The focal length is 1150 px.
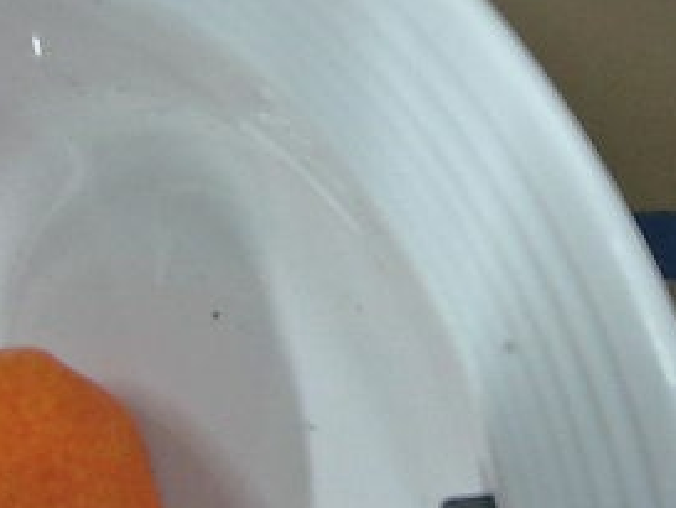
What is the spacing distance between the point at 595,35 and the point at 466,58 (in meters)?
0.04

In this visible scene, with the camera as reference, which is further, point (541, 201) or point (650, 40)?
point (650, 40)

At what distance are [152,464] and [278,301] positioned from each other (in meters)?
0.04

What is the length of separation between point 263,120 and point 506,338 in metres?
0.05

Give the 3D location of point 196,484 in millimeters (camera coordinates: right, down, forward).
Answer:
(-22, 36, 186)

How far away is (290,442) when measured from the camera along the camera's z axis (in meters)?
0.17

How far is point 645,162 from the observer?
0.491 feet

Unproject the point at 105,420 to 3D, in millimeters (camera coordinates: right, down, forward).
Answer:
(-36, 26, 186)

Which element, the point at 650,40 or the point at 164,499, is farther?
the point at 164,499

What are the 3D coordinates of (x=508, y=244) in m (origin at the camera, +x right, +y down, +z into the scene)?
(0.017, -0.001, 0.114)

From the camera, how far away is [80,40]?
0.524ft

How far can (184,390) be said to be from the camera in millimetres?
183

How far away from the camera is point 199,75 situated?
5.89 inches

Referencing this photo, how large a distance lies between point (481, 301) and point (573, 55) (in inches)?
1.93

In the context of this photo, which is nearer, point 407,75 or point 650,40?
point 407,75

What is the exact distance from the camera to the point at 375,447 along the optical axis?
163mm

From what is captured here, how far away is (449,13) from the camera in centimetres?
11.3

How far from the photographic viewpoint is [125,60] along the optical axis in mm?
159

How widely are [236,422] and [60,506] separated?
0.03 metres

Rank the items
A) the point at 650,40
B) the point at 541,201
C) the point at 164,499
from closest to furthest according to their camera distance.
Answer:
the point at 541,201
the point at 650,40
the point at 164,499

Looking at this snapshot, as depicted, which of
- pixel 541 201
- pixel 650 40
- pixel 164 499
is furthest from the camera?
pixel 164 499

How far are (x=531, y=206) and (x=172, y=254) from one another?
78 millimetres

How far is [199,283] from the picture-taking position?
17.5cm
